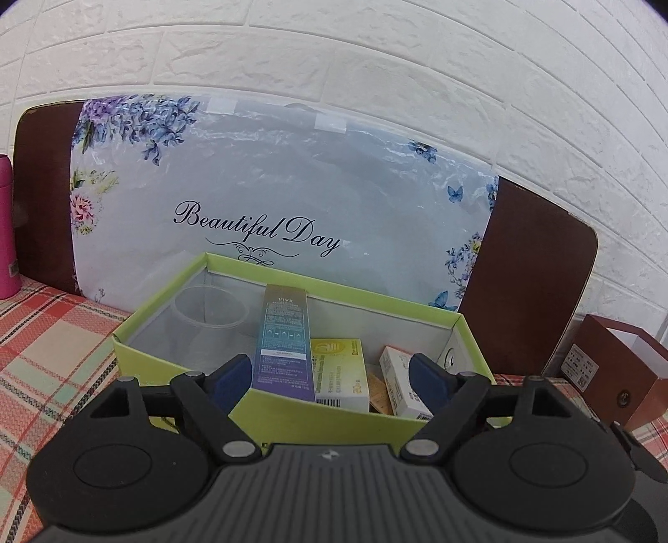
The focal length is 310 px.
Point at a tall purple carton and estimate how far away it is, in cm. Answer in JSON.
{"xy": [284, 338], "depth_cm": 22.7}
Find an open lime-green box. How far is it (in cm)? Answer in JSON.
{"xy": [292, 422], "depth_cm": 17.0}
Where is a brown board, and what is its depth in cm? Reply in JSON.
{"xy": [538, 272], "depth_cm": 32.8}
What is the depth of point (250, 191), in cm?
28.3
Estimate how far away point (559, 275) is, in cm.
33.1
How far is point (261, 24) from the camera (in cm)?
23.3
